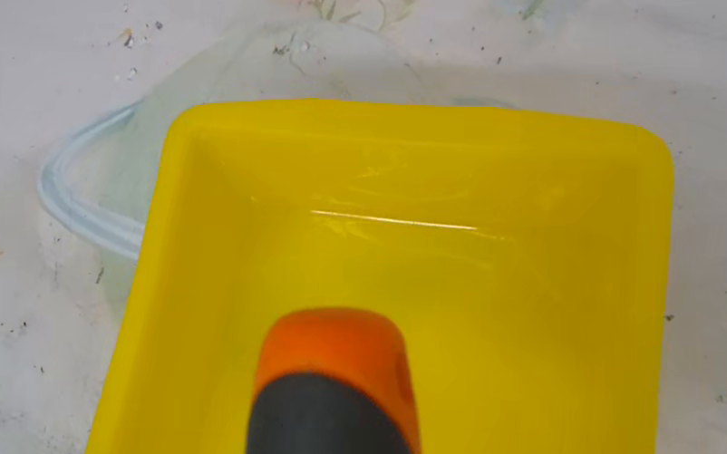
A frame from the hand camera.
closer to viewer the surface at 679,15 vs the surface at 132,301: the surface at 132,301
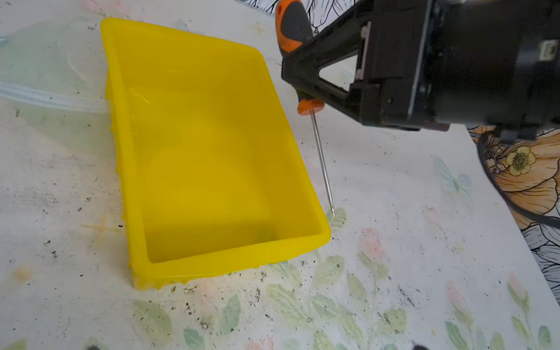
closer to viewer the surface at 72,105 vs the surface at 53,242: the surface at 53,242
